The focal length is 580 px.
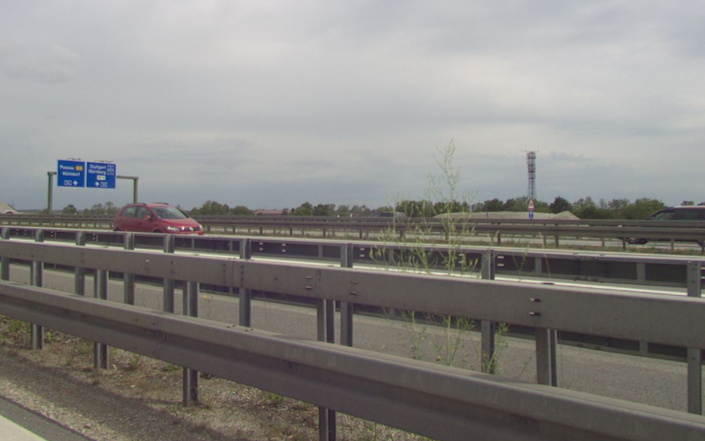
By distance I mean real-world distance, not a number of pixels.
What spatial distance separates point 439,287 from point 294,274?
3446 mm

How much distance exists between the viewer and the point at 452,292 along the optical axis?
1029cm

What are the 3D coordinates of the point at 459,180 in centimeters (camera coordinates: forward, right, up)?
(415, 73, 28)

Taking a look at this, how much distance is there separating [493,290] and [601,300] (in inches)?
65.0

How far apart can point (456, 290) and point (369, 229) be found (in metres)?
14.2

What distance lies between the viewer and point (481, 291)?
10.4 meters

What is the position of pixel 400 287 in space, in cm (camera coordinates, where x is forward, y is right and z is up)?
(1074, 83, -116)

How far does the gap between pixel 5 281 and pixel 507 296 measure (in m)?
9.21

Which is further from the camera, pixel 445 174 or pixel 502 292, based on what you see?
pixel 502 292

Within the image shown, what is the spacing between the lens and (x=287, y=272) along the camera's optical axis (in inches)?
508

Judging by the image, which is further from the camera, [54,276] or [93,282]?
[54,276]

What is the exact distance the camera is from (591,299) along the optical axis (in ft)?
31.0

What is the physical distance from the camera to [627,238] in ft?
62.8

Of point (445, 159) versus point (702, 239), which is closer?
point (445, 159)

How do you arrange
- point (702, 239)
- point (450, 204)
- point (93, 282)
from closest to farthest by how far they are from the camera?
point (450, 204), point (93, 282), point (702, 239)

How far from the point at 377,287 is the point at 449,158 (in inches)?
266

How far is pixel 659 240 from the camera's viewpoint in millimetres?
20564

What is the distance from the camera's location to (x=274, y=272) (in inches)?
514

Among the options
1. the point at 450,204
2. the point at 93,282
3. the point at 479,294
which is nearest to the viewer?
the point at 450,204

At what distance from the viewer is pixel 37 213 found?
1688 inches

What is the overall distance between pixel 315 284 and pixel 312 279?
2.69 ft

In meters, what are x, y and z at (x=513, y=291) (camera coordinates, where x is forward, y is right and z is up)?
(10.21, 2.66, -1.15)

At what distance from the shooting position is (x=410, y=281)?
11323 mm
